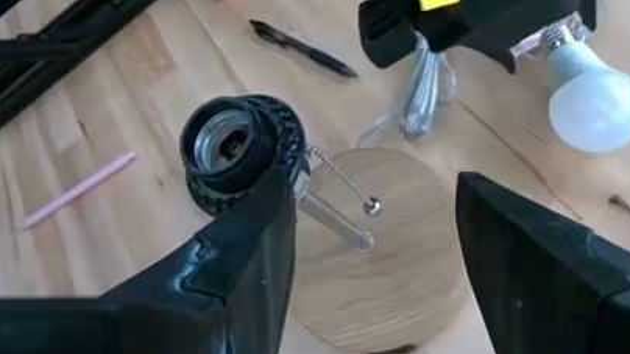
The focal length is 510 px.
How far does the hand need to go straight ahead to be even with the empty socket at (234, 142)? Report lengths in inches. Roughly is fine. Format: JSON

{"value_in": 3}

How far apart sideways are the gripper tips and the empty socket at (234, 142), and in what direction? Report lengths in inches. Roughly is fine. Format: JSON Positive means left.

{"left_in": 2}

